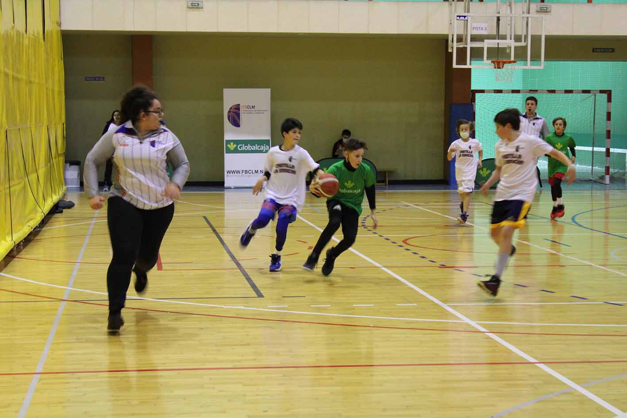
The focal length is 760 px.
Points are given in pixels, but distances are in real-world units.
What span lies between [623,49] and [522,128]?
10.7m

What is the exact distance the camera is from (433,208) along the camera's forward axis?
1455cm

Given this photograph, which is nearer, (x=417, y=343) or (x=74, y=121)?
(x=417, y=343)

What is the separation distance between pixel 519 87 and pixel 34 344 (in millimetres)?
22415

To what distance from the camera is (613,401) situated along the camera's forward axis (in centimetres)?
394

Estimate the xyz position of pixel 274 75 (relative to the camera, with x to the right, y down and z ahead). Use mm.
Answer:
(-1048, -3543, 20109)

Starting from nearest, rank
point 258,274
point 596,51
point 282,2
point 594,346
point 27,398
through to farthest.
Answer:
point 27,398 < point 594,346 < point 258,274 < point 282,2 < point 596,51

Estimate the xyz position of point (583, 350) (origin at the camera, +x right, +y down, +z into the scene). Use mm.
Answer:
(1769, 931, 4953)

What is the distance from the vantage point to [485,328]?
5500 mm

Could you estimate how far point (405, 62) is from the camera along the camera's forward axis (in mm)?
20484

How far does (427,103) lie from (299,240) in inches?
451

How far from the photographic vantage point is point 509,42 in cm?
1582

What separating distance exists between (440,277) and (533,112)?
571cm

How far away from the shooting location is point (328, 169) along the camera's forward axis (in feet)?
24.3

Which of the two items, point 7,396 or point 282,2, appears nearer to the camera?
point 7,396

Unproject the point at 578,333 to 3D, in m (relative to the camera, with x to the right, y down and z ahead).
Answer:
(1.90, 0.89, 5.41)

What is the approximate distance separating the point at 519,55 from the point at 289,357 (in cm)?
1421

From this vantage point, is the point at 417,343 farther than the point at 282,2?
No

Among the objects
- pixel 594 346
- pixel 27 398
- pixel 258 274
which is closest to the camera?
pixel 27 398

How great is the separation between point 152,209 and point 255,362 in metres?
1.40

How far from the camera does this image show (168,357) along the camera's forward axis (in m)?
4.78

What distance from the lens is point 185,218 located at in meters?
12.9

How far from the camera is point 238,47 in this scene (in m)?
19.9
